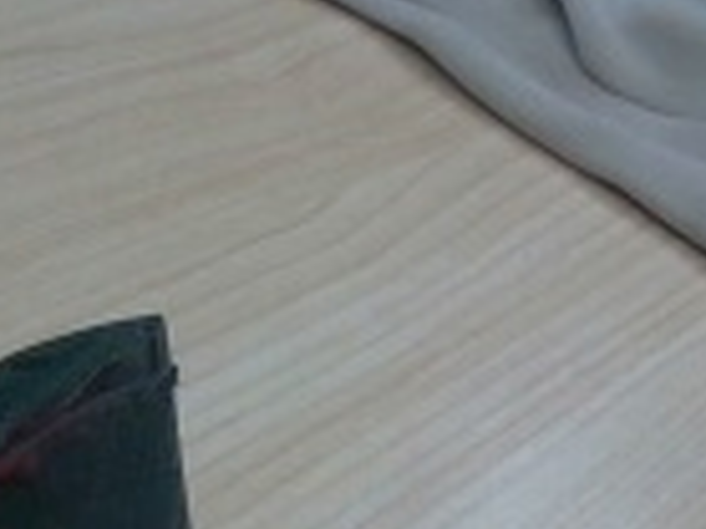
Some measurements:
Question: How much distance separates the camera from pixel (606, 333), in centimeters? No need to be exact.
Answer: approx. 20cm

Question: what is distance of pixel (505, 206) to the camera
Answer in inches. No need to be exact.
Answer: approx. 9in

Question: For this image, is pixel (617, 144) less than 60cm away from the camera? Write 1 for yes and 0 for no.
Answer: 1

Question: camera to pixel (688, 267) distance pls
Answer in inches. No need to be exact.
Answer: approx. 9in

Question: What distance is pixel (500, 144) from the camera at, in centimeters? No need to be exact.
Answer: approx. 25cm

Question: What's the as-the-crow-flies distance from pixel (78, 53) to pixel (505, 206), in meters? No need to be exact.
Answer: approx. 0.12m

